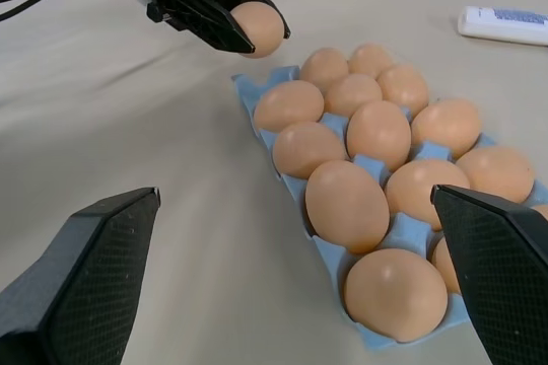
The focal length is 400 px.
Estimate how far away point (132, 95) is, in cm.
36.5
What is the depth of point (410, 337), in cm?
17.4
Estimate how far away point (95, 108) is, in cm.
34.7
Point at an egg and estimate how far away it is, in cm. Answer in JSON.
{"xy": [347, 209], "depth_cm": 21.1}
